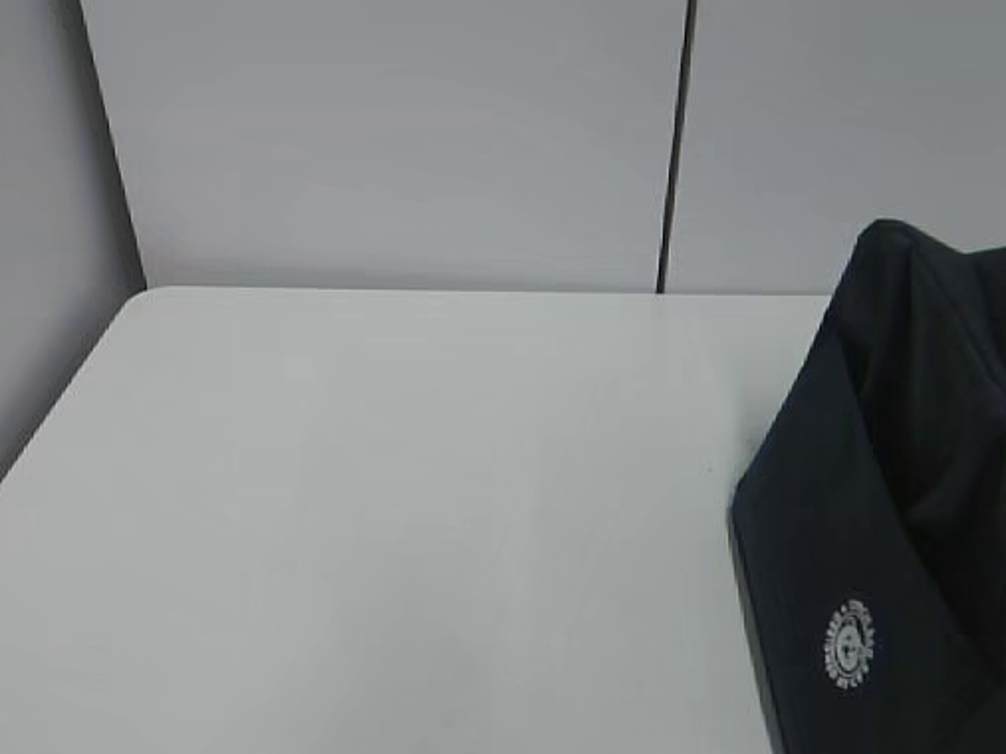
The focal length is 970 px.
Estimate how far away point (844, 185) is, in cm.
68.0
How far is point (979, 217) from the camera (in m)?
0.69
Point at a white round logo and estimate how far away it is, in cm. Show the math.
Location: (852, 633)
Edge pixels: (845, 689), (852, 600)
Span in the image = √((852 - 845)² + (689 - 600)²) = 89 px
Actual span ≈ 3.6 cm
Depth = focal length · actual span / span in the image = 970 · 3.6 / 89 = 39.2 cm
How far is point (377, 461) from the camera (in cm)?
57.7
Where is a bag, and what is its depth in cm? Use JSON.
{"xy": [931, 506], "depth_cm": 36.3}
